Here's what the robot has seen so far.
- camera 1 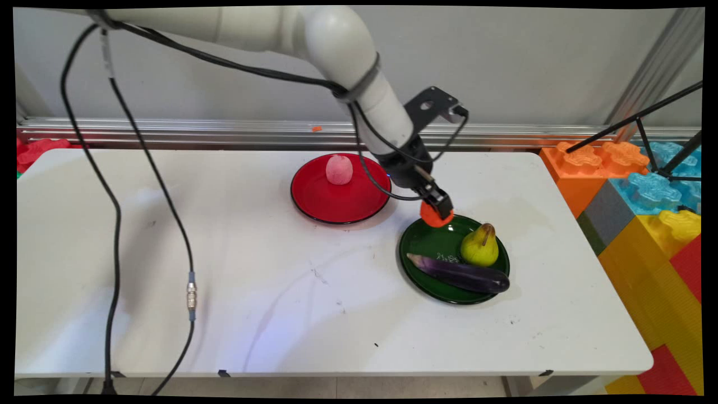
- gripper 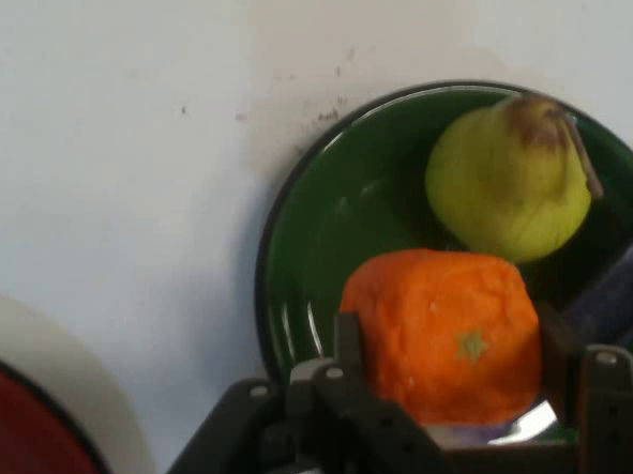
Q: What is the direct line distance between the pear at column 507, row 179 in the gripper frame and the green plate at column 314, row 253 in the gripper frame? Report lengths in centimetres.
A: 10.2
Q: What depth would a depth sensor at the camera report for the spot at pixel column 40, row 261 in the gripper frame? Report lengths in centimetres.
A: 31.8
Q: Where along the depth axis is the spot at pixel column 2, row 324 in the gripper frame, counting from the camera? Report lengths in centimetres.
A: 31.0
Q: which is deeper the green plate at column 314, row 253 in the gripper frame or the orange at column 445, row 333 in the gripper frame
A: green plate
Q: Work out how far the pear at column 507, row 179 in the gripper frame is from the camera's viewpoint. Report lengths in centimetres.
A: 27.9
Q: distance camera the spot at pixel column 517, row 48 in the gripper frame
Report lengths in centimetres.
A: 37.5
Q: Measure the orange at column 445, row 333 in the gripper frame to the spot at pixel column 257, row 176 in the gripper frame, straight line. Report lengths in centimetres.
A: 19.8
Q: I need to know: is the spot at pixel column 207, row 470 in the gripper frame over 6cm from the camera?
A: Yep.
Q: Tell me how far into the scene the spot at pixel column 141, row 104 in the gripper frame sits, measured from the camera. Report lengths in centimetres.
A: 33.9
